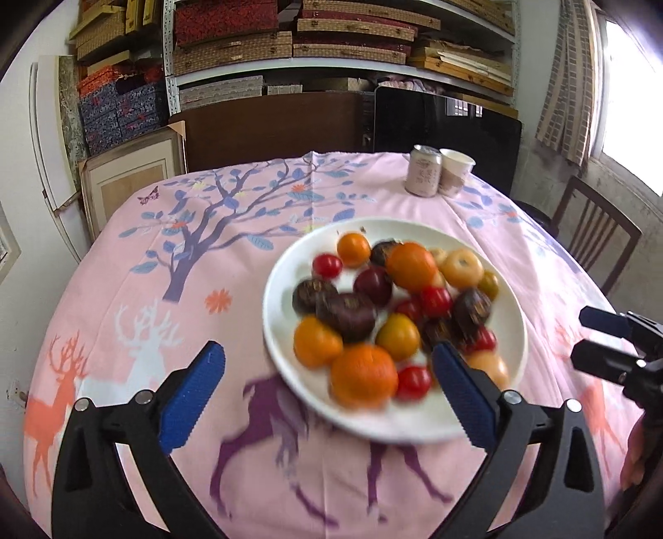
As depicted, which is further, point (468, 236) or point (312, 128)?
point (312, 128)

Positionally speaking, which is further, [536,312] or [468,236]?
[468,236]

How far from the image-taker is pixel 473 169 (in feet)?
3.812

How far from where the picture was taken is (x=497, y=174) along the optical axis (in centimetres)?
119.2

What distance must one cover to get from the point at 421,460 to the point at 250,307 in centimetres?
21.2

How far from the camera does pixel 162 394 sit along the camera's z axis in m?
0.065

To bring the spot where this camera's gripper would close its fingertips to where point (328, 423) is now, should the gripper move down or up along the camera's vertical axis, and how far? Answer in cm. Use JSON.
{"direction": "down", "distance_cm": 8.0}

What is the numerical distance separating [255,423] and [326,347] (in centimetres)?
8.4

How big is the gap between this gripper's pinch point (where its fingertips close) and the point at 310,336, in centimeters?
5.6

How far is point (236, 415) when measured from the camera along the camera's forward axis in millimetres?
171

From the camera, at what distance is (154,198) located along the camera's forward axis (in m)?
0.455

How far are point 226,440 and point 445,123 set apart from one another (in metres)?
1.379

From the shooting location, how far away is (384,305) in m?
0.232

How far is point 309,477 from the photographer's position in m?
0.139

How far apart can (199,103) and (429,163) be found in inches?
42.48

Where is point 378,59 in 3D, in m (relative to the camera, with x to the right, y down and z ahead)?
(0.237, -0.993, 0.858)

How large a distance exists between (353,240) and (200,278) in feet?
0.610

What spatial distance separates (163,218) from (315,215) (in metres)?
0.283

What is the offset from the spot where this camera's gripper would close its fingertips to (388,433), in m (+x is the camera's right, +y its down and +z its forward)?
(0.039, 0.067, 0.006)

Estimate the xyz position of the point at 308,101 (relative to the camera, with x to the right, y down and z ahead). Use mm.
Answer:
(-88, -764, 951)

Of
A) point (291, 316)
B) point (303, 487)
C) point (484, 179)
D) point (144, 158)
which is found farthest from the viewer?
point (484, 179)

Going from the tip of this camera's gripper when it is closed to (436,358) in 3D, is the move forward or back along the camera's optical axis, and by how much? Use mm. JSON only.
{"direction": "back", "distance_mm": 24}

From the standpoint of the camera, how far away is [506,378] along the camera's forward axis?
0.154m

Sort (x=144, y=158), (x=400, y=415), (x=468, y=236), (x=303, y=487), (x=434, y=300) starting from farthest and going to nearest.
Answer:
(x=144, y=158)
(x=468, y=236)
(x=434, y=300)
(x=400, y=415)
(x=303, y=487)

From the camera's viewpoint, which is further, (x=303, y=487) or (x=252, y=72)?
(x=252, y=72)

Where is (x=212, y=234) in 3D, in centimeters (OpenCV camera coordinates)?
(-17.0, -5.8, 34.5)

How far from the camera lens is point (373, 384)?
0.500 feet
